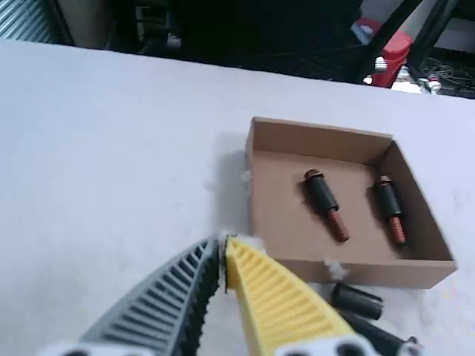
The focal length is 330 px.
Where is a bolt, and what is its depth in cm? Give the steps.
Location: (320, 194)
Edge pixels: (309, 170), (342, 241)
Size in the image = √((342 − 309)² + (241 − 170)²) = 78 px
True size ≈ 7.5 cm
Distance = focal length × true size / size in the image = 330 × 7.5 / 78 = 31.7 cm
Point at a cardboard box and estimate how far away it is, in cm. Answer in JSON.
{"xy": [284, 148], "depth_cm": 35.9}
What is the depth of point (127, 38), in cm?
152.9
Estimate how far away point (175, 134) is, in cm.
36.4
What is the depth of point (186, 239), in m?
0.277
